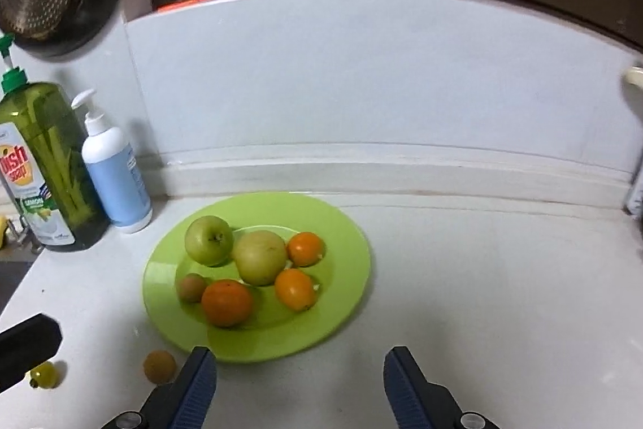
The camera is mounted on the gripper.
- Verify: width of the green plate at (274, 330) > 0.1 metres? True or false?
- True.
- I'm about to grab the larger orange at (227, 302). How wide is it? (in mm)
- 42 millimetres.
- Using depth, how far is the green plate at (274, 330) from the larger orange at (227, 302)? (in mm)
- 45 millimetres.
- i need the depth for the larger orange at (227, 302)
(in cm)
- 27.5 centimetres.
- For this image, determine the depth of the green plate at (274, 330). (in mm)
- 282 millimetres.
